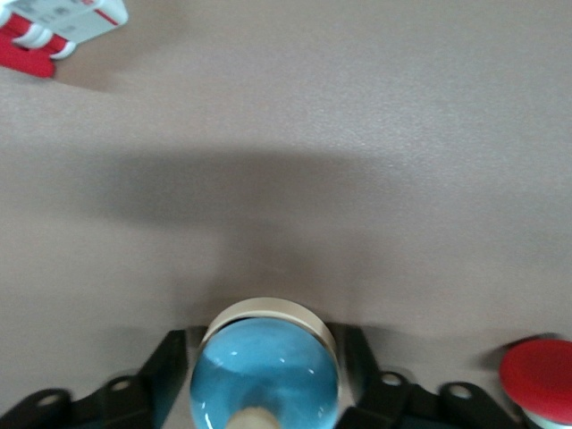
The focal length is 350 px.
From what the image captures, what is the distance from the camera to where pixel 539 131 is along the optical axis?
5.18 inches

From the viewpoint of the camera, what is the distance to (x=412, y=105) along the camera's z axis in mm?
133

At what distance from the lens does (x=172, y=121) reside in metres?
0.139

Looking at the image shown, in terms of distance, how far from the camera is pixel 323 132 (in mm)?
136

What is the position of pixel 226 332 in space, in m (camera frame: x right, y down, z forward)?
(-0.024, 0.046, 0.135)

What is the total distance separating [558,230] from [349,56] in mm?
108

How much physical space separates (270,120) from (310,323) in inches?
3.30

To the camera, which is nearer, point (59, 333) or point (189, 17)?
point (189, 17)

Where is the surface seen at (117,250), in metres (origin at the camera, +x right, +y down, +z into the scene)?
(-0.073, 0.015, 0.148)

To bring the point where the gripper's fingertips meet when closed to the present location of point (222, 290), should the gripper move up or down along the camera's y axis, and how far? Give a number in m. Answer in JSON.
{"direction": "up", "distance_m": 0.028}

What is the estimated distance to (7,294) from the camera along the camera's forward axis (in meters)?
0.154

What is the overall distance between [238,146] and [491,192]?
4.03 inches

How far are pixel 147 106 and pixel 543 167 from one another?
15.8cm

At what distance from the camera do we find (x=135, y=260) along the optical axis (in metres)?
0.149

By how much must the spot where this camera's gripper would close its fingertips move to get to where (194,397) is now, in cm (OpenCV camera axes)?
(-2.5, 0.9, -3.3)

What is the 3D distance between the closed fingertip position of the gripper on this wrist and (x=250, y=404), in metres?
0.043

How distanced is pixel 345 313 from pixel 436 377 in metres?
0.050

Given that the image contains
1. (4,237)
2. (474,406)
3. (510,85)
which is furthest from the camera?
(4,237)

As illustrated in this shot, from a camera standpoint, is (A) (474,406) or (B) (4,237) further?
(B) (4,237)

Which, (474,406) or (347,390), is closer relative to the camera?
(474,406)

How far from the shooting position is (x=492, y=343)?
0.147m

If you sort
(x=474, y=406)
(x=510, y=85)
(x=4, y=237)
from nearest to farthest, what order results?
(x=474, y=406), (x=510, y=85), (x=4, y=237)

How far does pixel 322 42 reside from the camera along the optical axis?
0.430 feet

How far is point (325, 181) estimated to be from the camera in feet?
0.457

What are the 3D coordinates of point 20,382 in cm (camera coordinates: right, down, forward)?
(-12.6, 7.8, 16.1)

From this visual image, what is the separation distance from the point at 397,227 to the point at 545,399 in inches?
3.09

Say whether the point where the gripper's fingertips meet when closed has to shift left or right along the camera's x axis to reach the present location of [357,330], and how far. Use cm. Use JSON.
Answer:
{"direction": "right", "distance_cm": 4.0}
